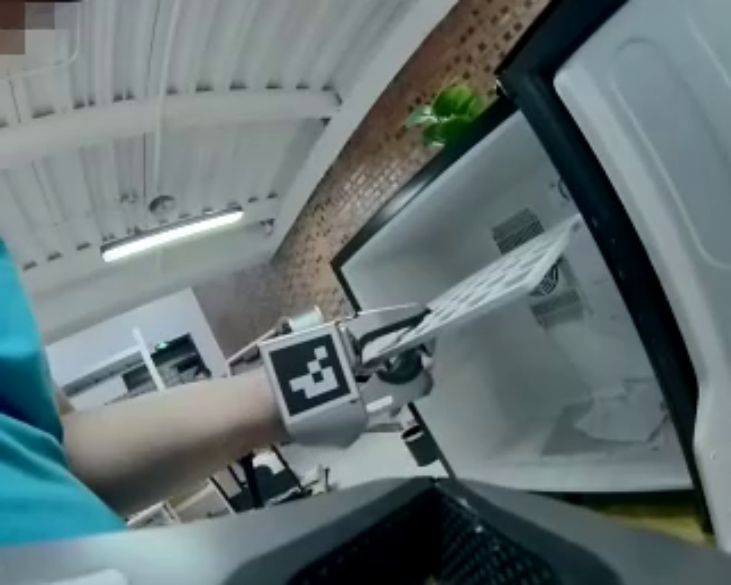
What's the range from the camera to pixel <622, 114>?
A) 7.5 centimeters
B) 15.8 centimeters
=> B
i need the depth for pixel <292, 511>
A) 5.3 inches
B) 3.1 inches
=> B
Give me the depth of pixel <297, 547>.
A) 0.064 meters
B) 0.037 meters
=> A
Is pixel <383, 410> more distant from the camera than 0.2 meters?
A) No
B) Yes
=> B
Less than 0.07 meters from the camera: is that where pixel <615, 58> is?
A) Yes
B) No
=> B
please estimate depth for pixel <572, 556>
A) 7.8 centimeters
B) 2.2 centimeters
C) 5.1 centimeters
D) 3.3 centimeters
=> C
